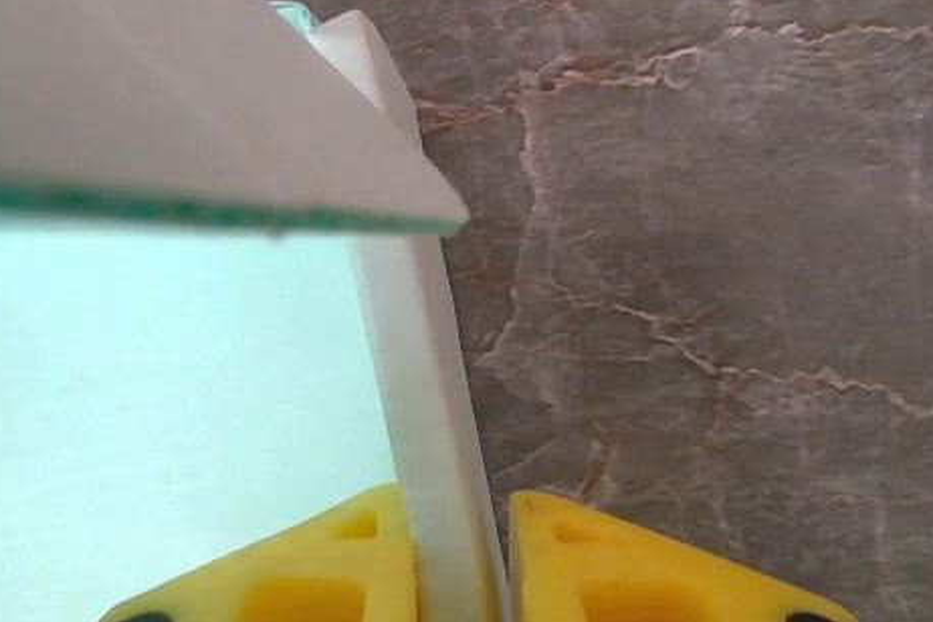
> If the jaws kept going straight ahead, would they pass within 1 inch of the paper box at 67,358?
No
